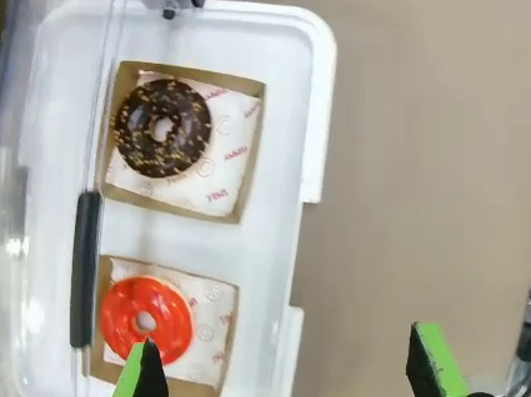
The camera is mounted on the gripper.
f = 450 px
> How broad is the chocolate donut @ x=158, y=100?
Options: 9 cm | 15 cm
9 cm
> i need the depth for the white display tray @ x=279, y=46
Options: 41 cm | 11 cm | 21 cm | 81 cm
41 cm
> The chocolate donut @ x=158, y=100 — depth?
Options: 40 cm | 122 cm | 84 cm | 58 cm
40 cm
